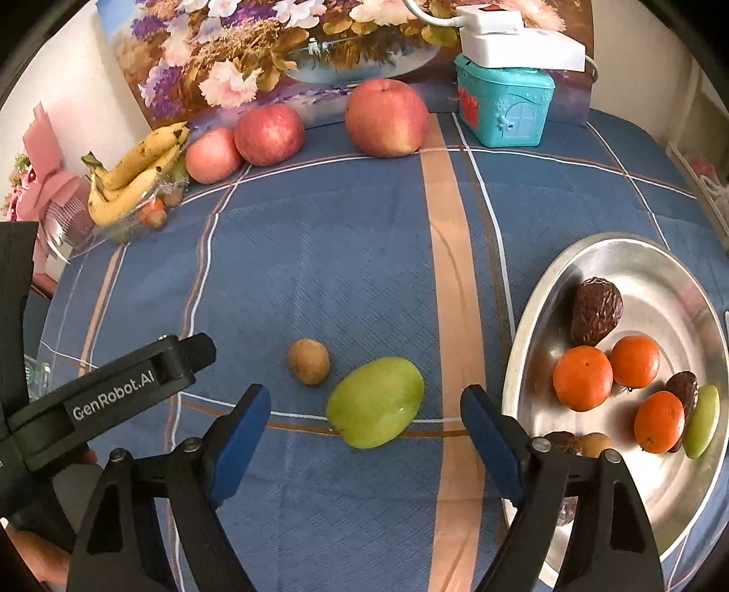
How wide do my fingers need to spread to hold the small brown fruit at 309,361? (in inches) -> About 0.9 inches
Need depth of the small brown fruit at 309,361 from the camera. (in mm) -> About 149 millimetres
